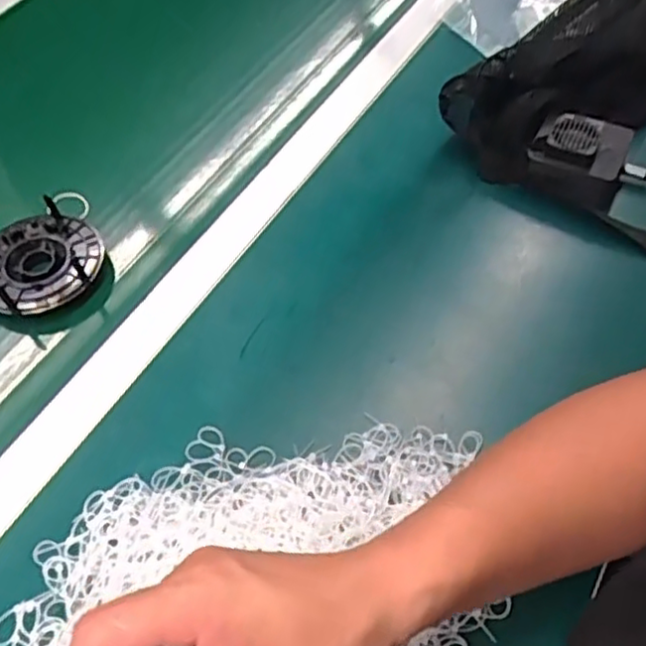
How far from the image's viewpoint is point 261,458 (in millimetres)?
463

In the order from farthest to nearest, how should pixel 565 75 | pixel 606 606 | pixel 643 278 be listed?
pixel 565 75, pixel 643 278, pixel 606 606

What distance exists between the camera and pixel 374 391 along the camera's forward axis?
49.5cm

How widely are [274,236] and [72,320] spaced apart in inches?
6.92

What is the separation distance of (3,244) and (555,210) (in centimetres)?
45.8

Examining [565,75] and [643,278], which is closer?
[643,278]

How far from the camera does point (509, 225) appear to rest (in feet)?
1.924

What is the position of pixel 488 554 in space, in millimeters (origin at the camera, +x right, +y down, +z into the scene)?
(74, 103, 294)

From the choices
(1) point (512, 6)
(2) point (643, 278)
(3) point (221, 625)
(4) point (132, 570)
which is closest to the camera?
(3) point (221, 625)

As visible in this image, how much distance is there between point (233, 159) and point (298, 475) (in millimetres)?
323

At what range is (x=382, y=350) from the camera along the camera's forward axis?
50.6 cm

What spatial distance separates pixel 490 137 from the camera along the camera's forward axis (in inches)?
24.01

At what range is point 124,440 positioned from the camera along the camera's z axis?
1.556 feet

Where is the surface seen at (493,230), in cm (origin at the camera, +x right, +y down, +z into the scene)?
(14.6, -7.8, 58.2)

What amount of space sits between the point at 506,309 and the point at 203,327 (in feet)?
0.821

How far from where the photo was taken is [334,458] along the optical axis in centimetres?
45.3

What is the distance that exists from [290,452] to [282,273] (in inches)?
5.74

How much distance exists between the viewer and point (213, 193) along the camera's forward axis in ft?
2.010

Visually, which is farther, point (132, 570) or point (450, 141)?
point (450, 141)

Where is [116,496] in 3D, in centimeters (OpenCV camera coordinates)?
(-13.4, 11.4, 44.6)

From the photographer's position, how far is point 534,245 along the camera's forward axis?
582mm

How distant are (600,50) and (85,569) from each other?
0.612m

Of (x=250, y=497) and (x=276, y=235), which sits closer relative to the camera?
(x=250, y=497)
